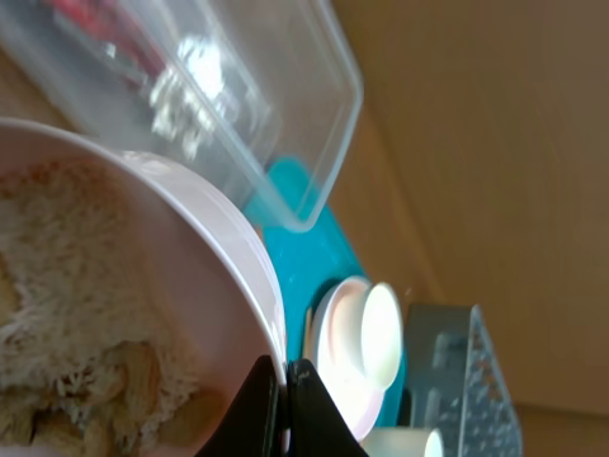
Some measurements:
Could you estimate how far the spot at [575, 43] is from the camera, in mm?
522
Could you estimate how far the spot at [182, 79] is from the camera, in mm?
279
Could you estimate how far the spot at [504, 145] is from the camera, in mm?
643
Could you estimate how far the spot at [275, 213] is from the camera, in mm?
263
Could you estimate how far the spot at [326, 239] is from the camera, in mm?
500
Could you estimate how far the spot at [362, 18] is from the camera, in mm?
588
